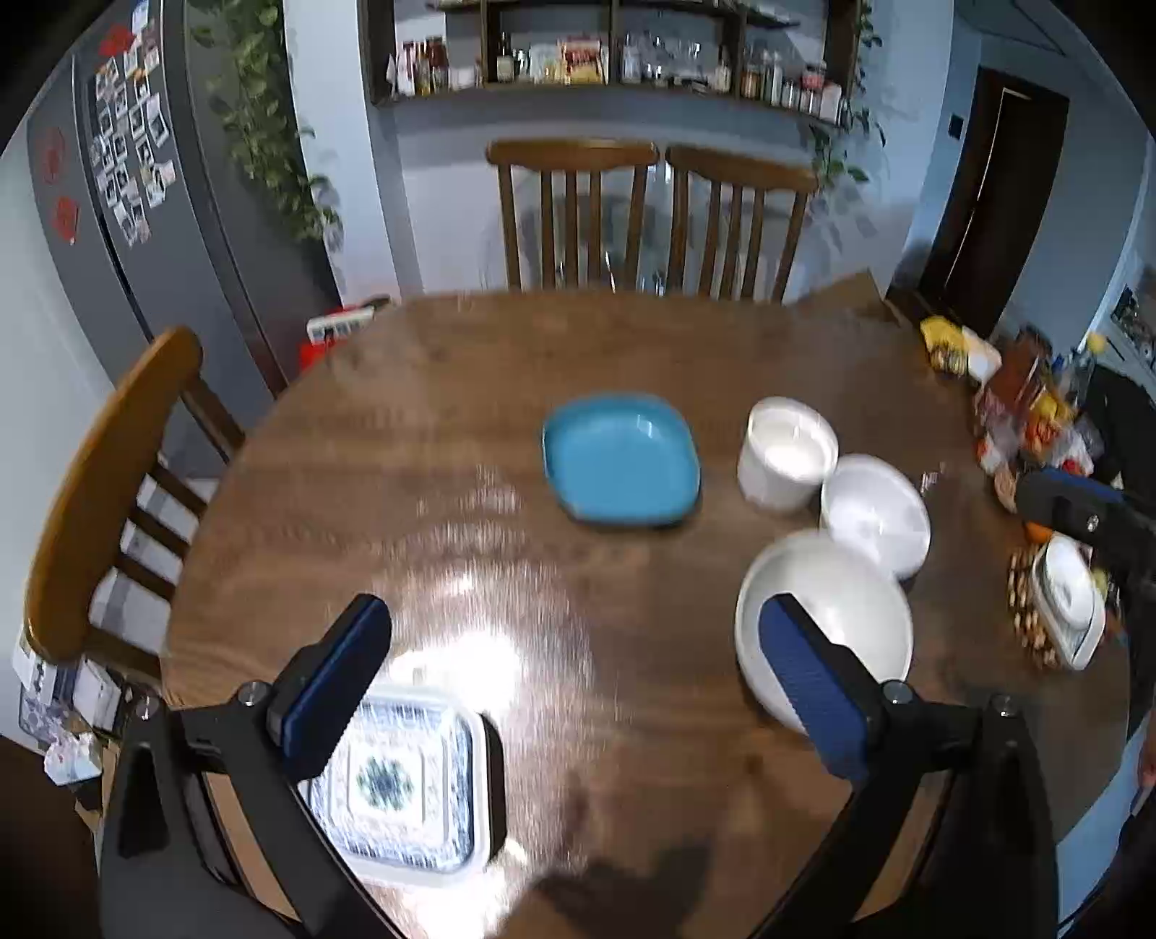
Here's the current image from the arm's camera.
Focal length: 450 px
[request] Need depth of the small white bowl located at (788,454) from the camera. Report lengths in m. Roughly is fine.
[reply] 0.34
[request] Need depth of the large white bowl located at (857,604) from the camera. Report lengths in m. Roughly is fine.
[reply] 0.27
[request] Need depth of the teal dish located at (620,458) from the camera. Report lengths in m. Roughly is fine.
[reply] 0.37
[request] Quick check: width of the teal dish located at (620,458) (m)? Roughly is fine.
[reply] 0.13
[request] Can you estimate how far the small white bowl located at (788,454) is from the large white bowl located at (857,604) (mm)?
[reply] 137
